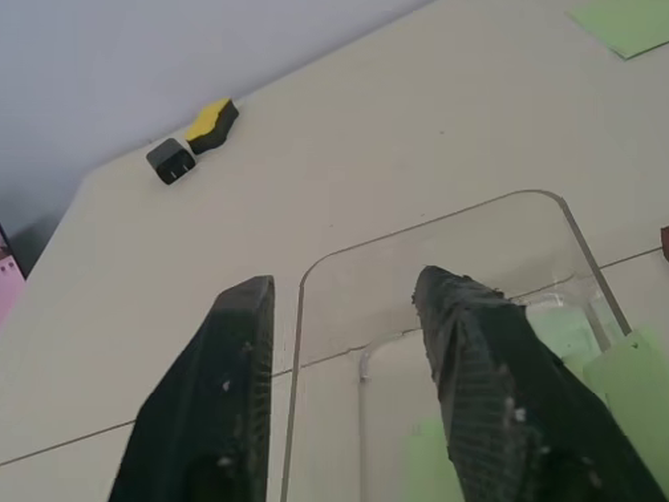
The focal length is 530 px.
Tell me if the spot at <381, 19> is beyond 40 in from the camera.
No
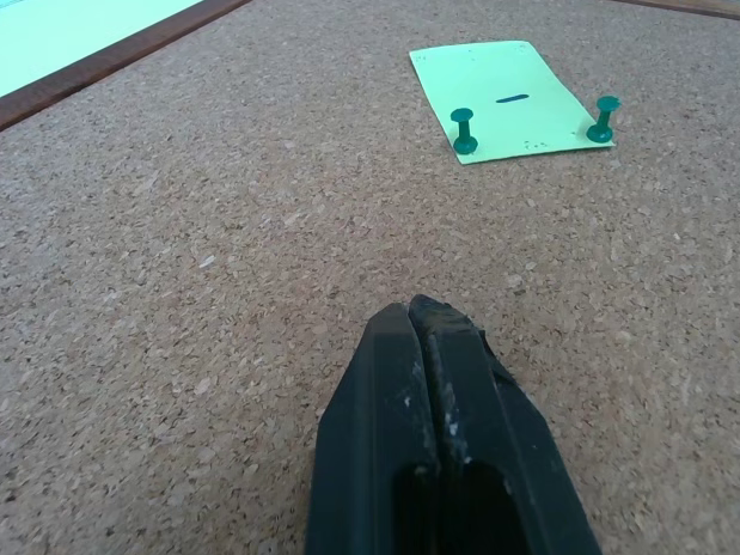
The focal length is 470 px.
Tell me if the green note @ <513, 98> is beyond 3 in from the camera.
Yes
